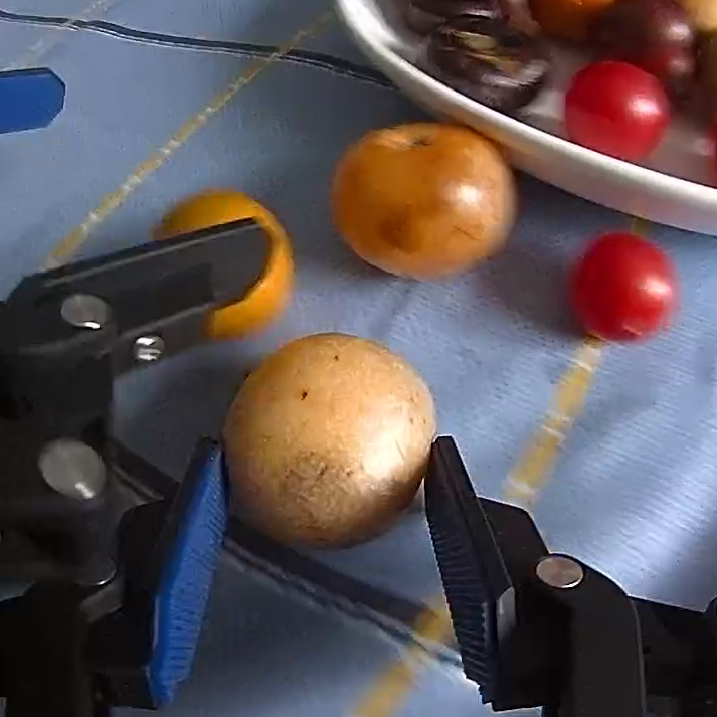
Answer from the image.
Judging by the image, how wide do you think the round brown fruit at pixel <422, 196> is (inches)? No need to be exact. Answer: Probably around 2 in.
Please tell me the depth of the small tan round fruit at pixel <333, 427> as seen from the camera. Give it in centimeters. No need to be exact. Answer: It's roughly 11 cm from the lens.
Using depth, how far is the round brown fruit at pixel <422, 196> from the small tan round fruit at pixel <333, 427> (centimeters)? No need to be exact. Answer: Around 6 cm, point to point.
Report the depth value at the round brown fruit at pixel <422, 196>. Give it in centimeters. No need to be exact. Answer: Looks like 14 cm.
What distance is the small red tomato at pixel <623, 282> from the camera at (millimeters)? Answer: 133 mm or so.
